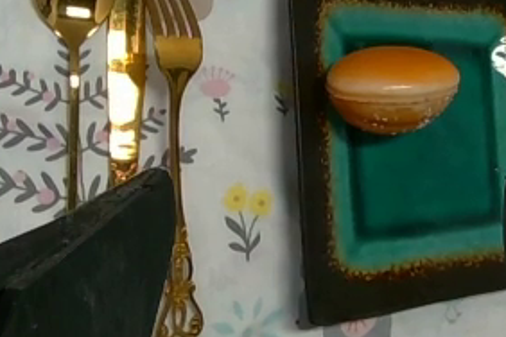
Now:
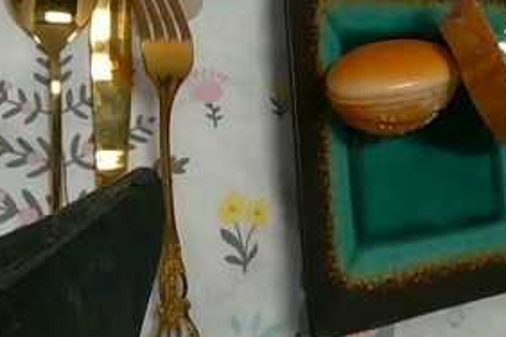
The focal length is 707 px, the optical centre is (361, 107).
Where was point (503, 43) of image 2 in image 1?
[499, 51]
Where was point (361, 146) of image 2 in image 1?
[361, 144]
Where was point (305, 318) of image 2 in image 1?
[305, 306]
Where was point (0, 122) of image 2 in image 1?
[23, 109]
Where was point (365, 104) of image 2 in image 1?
[363, 101]
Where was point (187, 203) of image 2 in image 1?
[194, 191]
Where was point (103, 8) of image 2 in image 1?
[120, 6]
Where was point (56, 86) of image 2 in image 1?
[75, 78]
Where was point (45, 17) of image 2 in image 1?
[66, 11]
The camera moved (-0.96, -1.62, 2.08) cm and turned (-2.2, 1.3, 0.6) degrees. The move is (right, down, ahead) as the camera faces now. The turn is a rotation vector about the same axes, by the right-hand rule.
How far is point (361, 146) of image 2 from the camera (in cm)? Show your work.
In image 1: (361, 144)
Lens distortion: small
Corrected for the turn = (361, 144) rotated by (2.2, -1.3, -0.6) degrees = (345, 117)
Shift in y = 117 − 146 = -29 px
Pixels from centre = 117 − 107 = 10 px
Depth = (focal length × move down − pixels from centre × move ahead) ÷ shift = (707 × (-1.62) − 10 × 2.08) ÷ (-29) = (-1145.34 − 20.8) ÷ (-29) = -1166.14 ÷ (-29) = 40.2 cm
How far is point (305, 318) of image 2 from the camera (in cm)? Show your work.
In image 1: (305, 306)
Lens distortion: small
Corrected for the turn = (305, 306) rotated by (2.2, -1.3, -0.6) degrees = (291, 278)
Shift in y = 278 − 318 = -40 px
Pixels from centre = 278 − 107 = 171 px
Depth = (focal length × move down − pixels from centre × move ahead) ÷ shift = (707 × (-1.62) − 171 × 2.08) ÷ (-40) = (-1145.34 − 355.68) ÷ (-40) = -1501.02 ÷ (-40) = 37.5 cm
